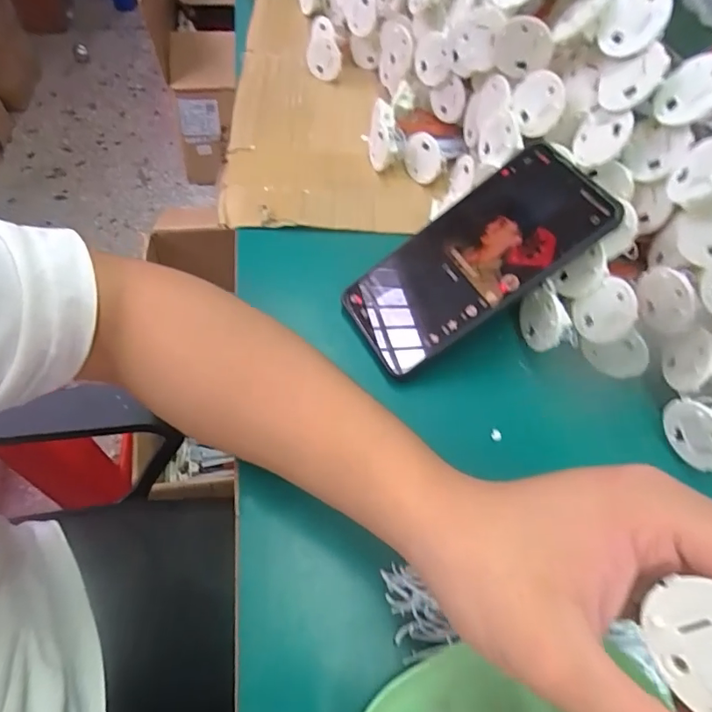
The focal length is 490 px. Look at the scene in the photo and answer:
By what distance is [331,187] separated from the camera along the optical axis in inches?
15.52

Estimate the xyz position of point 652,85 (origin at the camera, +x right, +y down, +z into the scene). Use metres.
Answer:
(0.169, -0.155, 0.282)

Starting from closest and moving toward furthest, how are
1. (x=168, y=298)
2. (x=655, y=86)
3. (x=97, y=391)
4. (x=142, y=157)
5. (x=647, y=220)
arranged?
(x=168, y=298), (x=655, y=86), (x=647, y=220), (x=97, y=391), (x=142, y=157)

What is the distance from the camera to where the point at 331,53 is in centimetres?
46.2

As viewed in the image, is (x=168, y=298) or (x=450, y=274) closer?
(x=168, y=298)

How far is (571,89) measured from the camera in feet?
1.076

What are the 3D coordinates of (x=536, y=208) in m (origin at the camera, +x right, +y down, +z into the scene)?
(0.108, -0.089, 0.297)

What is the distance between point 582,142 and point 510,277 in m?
0.108

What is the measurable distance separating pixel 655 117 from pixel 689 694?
28.7 centimetres

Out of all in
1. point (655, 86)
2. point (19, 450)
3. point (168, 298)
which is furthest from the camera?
point (19, 450)

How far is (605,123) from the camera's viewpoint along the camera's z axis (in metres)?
0.306

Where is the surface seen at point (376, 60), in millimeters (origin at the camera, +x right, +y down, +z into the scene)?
(20, -299, 485)

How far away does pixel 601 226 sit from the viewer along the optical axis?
281 millimetres

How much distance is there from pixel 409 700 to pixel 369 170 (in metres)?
0.365

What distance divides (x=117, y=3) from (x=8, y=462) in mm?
1804

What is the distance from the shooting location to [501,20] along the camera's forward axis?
0.316m

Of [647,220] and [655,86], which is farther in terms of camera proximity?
[647,220]

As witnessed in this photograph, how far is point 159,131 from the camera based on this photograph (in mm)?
1517

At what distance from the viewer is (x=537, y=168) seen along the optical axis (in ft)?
0.995

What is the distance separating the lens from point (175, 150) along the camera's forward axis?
4.873 feet

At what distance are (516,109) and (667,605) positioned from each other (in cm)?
30.2

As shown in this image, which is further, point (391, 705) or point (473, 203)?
point (473, 203)

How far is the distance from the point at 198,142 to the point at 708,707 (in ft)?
4.623
